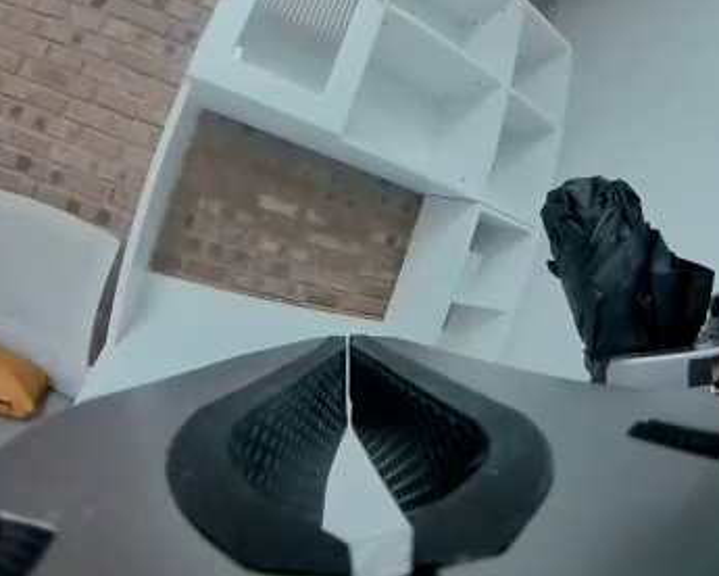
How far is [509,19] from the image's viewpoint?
0.65 metres

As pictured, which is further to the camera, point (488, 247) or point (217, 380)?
point (488, 247)

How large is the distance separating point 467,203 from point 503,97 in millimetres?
302

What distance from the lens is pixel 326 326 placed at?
931 millimetres

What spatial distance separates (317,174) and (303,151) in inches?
3.11

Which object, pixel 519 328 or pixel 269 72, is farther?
pixel 519 328

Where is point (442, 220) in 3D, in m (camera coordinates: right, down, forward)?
(0.232, -0.180, 0.848)

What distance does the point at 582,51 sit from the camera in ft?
3.22

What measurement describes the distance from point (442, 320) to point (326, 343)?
28.79 inches

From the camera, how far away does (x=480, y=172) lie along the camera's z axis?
2.411 ft

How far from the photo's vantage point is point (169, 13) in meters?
0.52

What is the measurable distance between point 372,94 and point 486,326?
78.3 cm

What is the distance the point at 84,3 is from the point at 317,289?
104.7cm

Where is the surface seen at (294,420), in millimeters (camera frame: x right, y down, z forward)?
(-18, 38, 91)

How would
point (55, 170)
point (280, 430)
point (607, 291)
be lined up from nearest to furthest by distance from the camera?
point (280, 430) < point (607, 291) < point (55, 170)

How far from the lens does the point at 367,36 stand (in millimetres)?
472

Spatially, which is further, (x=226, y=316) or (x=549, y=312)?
(x=549, y=312)

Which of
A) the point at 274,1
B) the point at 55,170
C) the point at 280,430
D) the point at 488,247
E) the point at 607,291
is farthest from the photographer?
the point at 488,247

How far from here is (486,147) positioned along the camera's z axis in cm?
72.4

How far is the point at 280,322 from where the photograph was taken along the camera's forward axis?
86.7 centimetres

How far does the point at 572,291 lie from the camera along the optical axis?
0.23 meters

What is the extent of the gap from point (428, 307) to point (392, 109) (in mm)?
564

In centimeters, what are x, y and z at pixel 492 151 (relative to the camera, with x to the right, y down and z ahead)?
(34.2, -32.6, 70.8)
